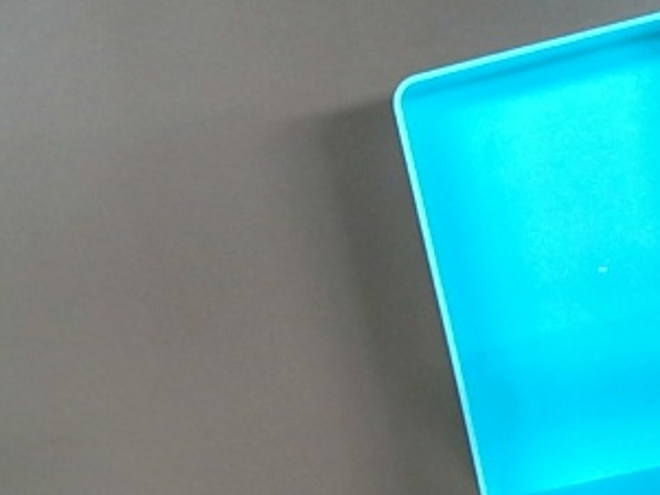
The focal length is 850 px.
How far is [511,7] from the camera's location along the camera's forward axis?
0.57m

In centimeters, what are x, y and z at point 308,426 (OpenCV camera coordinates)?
(-1.6, 12.9, 60.8)

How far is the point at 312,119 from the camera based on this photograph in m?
0.58

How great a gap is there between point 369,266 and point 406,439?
0.423 ft

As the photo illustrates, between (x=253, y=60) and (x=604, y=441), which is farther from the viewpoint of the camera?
(x=604, y=441)

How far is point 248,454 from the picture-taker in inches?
24.04

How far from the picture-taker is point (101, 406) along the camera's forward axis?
1.983 ft

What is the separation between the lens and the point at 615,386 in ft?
1.99

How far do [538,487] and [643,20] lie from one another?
0.33 meters

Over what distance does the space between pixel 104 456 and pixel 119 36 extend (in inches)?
11.84

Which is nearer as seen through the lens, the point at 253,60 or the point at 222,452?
the point at 253,60

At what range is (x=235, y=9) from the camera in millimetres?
568

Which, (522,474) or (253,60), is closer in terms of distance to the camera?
(253,60)

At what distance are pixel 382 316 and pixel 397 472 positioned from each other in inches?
4.56

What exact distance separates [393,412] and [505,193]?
17.2cm

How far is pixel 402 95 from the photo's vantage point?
49.0 cm

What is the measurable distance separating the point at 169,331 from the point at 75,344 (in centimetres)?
7.0

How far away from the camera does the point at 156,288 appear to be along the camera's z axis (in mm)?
593

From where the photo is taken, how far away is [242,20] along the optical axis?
0.57 m

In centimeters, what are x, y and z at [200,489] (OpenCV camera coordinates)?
(-9.5, 17.8, 61.4)

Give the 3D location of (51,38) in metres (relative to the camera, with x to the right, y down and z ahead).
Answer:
(-0.190, -0.142, 0.569)
